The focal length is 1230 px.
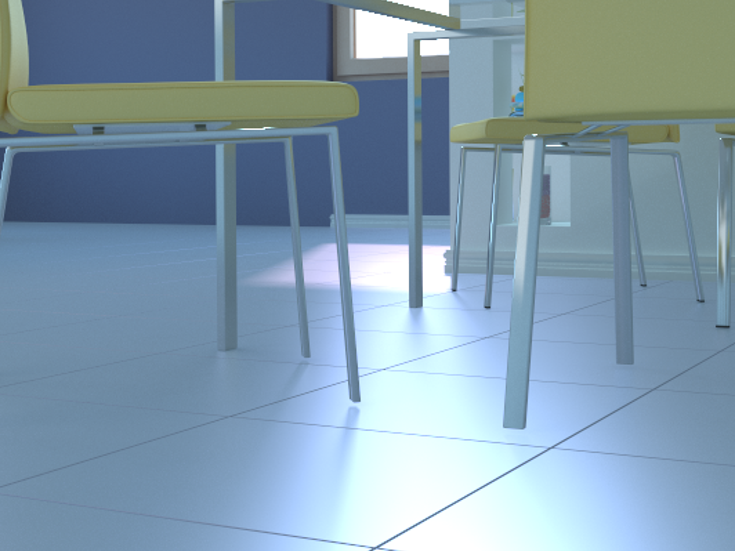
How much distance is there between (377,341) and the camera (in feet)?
6.55

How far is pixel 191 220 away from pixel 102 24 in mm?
1204

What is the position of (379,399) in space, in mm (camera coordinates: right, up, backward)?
(15, -149, -1498)

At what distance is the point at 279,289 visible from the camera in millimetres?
2905

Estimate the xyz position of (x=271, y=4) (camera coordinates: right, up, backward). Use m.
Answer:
(-0.48, 1.36, -6.14)

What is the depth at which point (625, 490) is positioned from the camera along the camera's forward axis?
1.06m

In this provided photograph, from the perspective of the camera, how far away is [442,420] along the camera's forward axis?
1.37 meters

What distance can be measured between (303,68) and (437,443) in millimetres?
4983

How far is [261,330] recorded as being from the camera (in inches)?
85.1

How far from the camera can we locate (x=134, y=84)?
1.38 meters

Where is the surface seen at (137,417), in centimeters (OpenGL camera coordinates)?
(-26, -16, -142)

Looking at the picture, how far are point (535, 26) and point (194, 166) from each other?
5279mm

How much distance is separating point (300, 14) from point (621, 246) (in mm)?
4618

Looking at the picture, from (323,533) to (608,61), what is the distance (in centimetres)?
58

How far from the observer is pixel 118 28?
21.8 feet

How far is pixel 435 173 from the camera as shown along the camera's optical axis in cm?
575

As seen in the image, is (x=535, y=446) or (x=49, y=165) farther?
(x=49, y=165)

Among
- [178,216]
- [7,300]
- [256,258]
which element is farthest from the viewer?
[178,216]

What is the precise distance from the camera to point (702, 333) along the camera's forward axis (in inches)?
79.8

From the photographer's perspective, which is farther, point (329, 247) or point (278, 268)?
point (329, 247)

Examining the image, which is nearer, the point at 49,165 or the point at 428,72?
the point at 428,72

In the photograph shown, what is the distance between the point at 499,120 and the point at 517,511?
1488 millimetres

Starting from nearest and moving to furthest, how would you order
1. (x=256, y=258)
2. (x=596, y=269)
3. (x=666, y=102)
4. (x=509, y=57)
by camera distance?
(x=666, y=102) → (x=596, y=269) → (x=509, y=57) → (x=256, y=258)
